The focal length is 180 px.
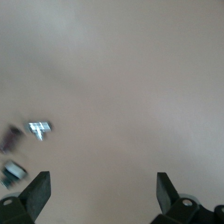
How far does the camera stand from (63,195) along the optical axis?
46.5 centimetres

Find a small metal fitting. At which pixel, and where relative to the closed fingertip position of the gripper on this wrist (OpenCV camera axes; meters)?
(39, 128), offset (-0.160, -0.026, 0.255)

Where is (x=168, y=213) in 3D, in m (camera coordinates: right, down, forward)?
(0.029, 0.053, 0.093)

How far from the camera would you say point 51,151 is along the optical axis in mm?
446

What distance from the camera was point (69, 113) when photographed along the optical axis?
0.430 meters

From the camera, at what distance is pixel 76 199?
0.466m

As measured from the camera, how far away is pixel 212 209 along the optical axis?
1.519 ft

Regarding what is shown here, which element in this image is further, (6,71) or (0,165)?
(0,165)

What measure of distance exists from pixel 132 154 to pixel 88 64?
0.238 m

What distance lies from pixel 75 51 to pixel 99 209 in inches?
15.76

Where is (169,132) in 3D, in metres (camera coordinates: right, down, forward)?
(0.138, 0.050, 0.433)

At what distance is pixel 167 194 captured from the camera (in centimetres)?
11.6

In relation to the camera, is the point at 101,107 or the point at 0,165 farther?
the point at 0,165

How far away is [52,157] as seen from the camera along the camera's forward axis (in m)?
0.449

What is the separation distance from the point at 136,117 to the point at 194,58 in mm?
187

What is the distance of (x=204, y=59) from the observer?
40.5cm

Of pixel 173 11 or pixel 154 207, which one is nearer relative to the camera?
pixel 173 11

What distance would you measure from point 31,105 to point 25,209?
35.3cm
